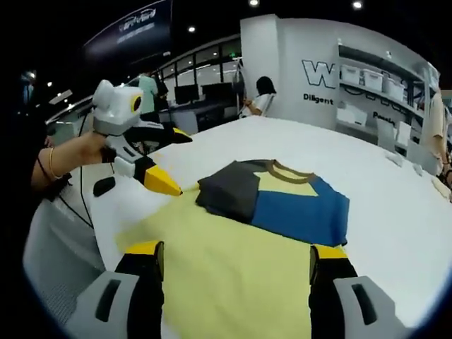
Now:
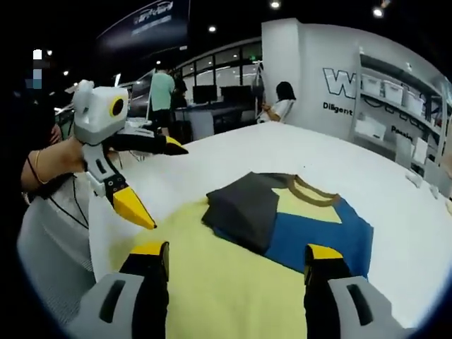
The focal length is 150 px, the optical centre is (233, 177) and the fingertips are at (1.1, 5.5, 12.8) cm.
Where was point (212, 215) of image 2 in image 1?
[204, 197]
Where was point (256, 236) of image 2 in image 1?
[242, 210]
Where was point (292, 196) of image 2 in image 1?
[272, 177]
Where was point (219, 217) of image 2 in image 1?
[210, 198]
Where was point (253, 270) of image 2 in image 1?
[242, 237]
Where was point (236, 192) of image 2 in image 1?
[222, 178]
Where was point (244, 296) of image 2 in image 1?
[236, 258]
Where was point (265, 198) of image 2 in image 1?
[248, 180]
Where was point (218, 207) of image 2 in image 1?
[208, 191]
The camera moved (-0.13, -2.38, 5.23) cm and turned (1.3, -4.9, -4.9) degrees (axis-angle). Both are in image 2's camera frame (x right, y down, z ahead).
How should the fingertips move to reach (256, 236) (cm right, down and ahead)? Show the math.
In image 1: (242, 210)
Lens distortion: too large to triangulate
Estimated depth ≈ 22.6 cm
Right of the camera ≈ 3.6 cm
Down from the camera ≈ 9.5 cm
From the fingertips = (right, down, depth) − fingertips = (3.6, 9.5, 22.6) − (1.1, 5.5, 12.8) = (2.5, 4.0, 9.8) cm
Between the fingers? no
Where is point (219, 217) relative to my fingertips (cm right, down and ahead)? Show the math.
In image 1: (210, 198)
Lens distortion: too large to triangulate
Estimated depth ≈ 25.9 cm
Right of the camera ≈ -2.4 cm
Down from the camera ≈ 7.3 cm
From the fingertips = (right, down, depth) − fingertips = (-2.4, 7.3, 25.9) − (1.1, 5.5, 12.8) = (-3.5, 1.8, 13.1) cm
Between the fingers? no
